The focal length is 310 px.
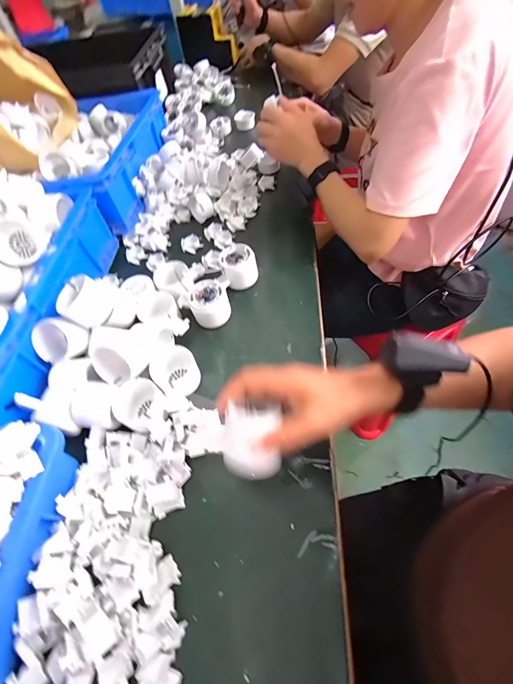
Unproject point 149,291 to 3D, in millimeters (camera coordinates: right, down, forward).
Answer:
(-172, -81, 502)

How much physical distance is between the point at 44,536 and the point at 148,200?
1.982 ft

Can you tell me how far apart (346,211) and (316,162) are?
0.112m

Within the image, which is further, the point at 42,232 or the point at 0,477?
the point at 42,232

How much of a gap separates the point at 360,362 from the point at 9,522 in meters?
1.177

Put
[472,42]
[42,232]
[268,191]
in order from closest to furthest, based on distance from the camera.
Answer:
[472,42] → [42,232] → [268,191]

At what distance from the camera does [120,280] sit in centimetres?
57.8

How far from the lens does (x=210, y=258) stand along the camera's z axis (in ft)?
1.886

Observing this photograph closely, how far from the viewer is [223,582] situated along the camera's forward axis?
0.316m

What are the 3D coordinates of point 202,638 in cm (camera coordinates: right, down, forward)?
(-5.1, 27.9, 29.5)

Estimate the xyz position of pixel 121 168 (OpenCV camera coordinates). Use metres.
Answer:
(-0.259, -0.333, 0.601)

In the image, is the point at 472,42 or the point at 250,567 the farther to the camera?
the point at 472,42

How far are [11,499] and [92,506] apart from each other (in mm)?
78

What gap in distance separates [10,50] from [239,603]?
1026 millimetres

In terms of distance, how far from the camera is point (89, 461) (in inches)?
15.25

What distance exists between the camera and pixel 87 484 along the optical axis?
0.375 metres

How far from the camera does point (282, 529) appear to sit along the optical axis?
0.337 m

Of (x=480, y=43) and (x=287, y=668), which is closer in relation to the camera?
(x=287, y=668)

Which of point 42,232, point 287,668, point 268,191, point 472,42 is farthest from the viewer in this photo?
point 268,191

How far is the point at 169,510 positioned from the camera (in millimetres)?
353

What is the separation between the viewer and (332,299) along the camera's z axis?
727 millimetres

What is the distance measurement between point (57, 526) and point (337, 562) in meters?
0.295

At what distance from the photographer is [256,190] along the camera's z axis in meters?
0.673
